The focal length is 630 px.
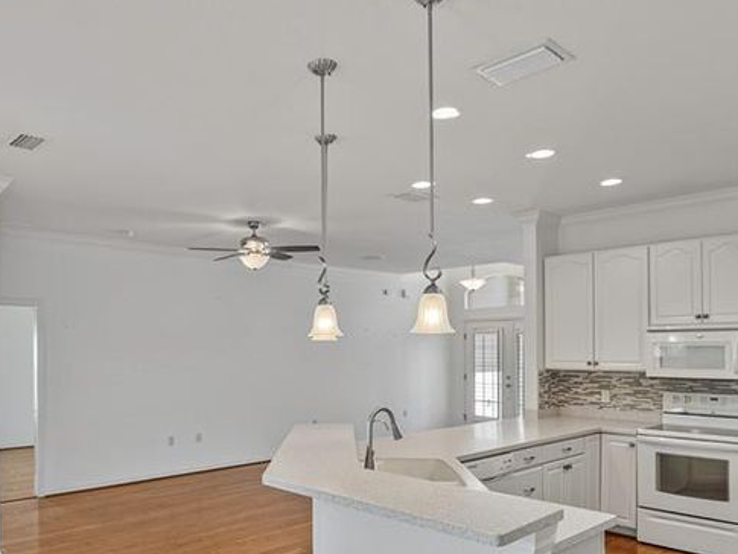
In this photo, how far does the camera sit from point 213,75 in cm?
288

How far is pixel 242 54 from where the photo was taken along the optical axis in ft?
8.81

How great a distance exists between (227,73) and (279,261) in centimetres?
569

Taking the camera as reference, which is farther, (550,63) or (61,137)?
(61,137)

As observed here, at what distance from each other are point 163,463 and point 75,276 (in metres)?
2.43

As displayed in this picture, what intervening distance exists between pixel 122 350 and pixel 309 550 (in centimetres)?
357

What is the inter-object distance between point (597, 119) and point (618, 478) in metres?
3.00

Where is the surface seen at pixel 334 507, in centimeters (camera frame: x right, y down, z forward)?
(-15, 95, 247)

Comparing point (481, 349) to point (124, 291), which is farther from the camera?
point (481, 349)

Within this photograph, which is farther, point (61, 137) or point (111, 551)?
point (111, 551)

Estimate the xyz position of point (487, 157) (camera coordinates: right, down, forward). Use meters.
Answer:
(0.72, -0.72, 4.27)

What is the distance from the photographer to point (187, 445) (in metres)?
7.37

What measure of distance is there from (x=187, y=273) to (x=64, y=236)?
5.20 ft

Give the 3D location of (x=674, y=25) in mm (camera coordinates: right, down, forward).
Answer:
(1116, -912, 2666)

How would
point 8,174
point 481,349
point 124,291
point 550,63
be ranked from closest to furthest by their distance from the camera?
1. point 550,63
2. point 8,174
3. point 124,291
4. point 481,349

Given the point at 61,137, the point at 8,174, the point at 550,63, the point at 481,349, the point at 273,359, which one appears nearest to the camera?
the point at 550,63

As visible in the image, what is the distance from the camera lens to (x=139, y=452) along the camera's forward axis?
685 centimetres

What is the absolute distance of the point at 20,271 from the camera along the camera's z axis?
6.13 meters

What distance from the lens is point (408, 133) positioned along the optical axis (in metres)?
3.75

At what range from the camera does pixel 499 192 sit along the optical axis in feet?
17.1

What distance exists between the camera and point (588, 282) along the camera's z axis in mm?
5793

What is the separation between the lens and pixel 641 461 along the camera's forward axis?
499 cm

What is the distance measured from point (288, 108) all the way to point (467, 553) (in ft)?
7.54
